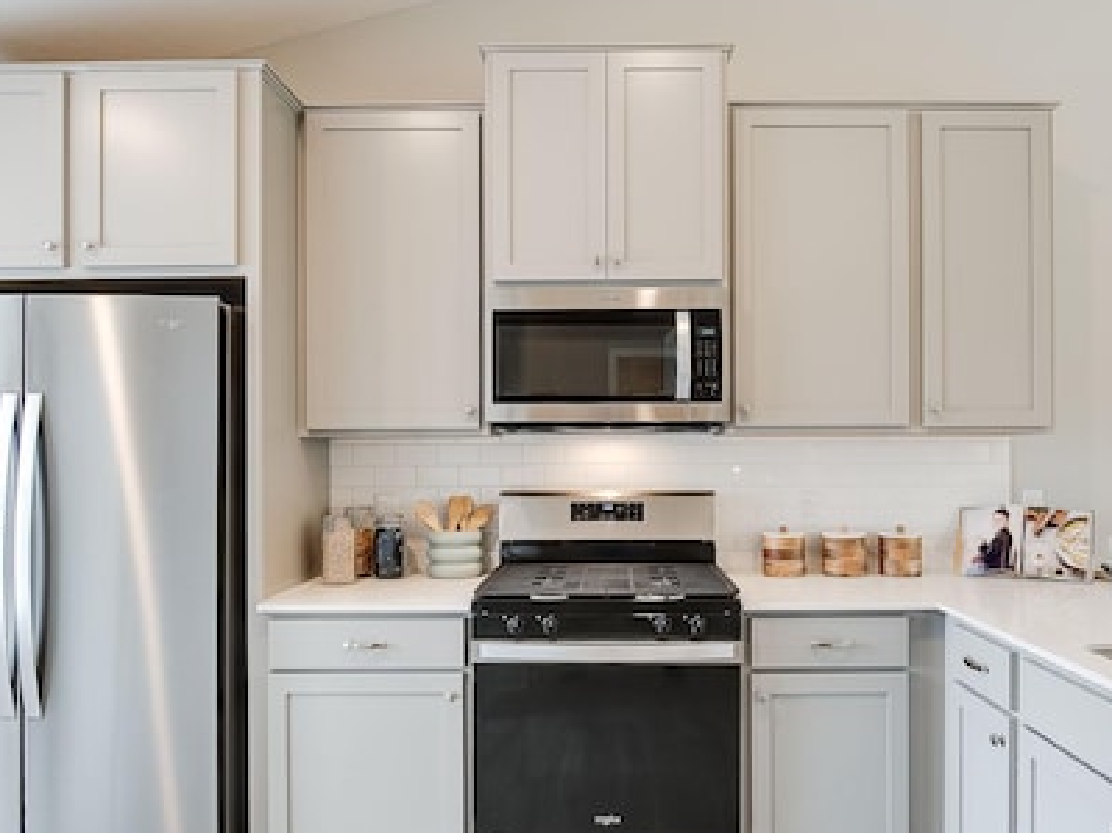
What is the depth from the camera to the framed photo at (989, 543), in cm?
323.2
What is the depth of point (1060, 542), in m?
3.158
